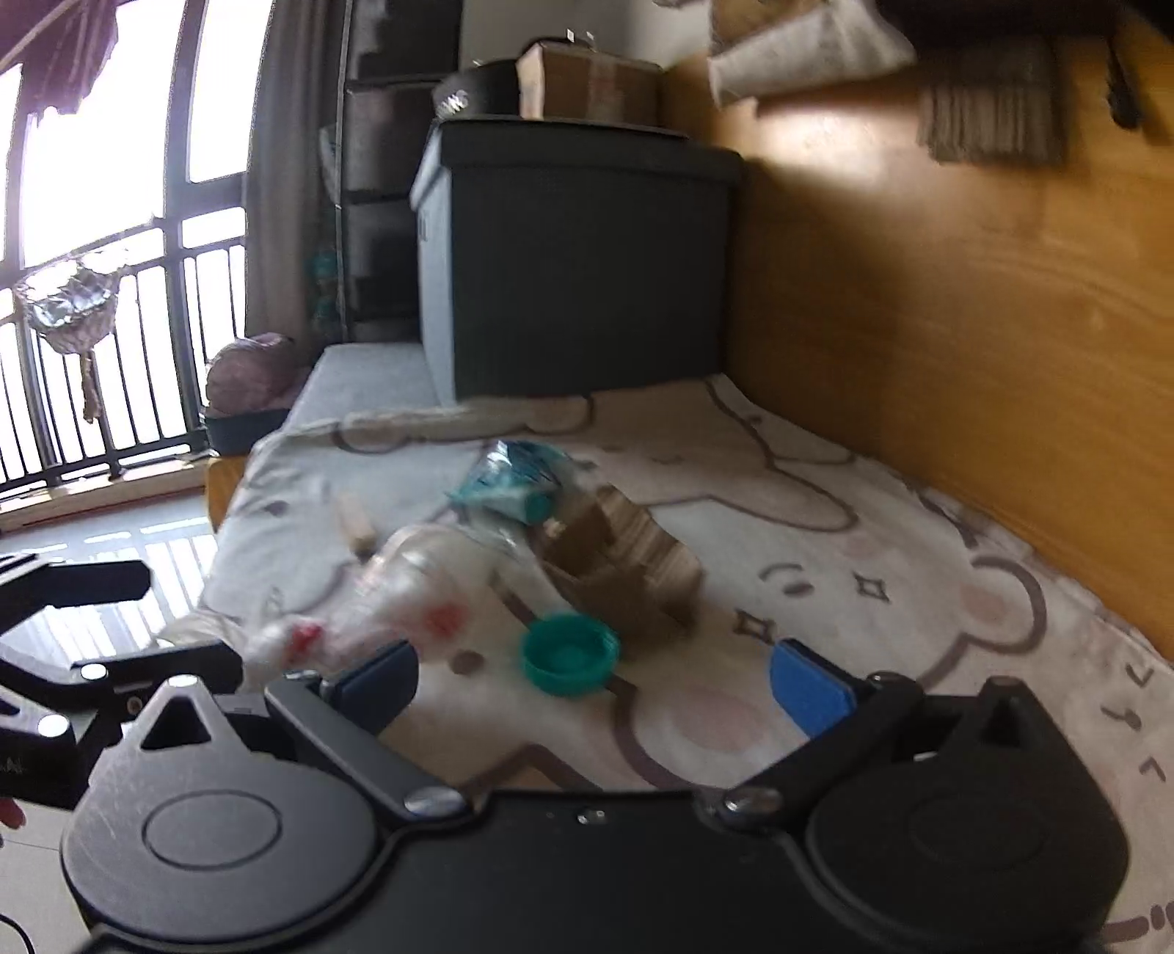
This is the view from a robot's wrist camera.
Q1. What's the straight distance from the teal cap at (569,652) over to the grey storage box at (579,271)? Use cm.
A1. 45.3 centimetres

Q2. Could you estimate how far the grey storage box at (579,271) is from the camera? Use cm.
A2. 57.7 centimetres

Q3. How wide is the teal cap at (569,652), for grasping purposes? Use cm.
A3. 5.1 centimetres

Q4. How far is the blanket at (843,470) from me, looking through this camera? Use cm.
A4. 49.2 centimetres

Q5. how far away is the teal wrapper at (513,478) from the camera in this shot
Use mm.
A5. 386 millimetres

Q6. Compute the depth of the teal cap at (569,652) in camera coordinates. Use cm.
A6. 28.5 centimetres

